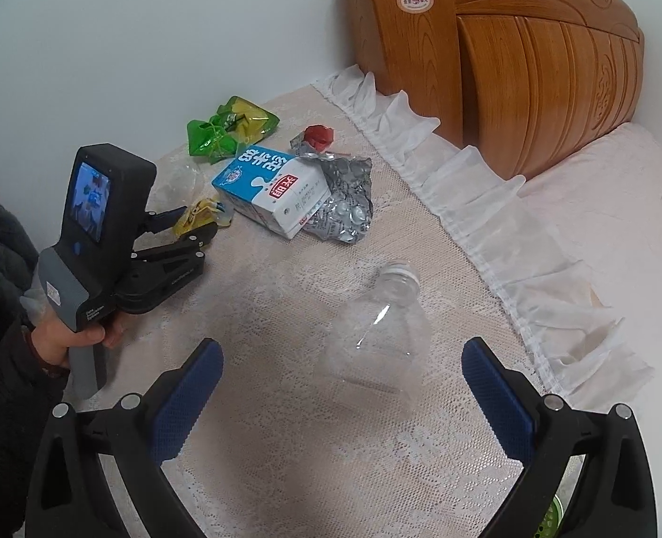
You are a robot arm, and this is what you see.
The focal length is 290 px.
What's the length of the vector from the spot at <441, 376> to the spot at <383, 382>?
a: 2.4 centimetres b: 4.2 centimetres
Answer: b
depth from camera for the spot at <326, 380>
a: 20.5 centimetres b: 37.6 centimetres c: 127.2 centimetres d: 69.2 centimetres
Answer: a
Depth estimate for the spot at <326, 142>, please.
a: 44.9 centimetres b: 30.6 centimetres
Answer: b
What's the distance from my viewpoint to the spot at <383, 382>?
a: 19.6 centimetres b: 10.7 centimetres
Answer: a
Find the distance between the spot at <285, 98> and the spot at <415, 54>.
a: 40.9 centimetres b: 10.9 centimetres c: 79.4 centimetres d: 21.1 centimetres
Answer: d
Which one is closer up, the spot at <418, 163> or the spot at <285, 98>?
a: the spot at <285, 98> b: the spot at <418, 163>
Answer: b
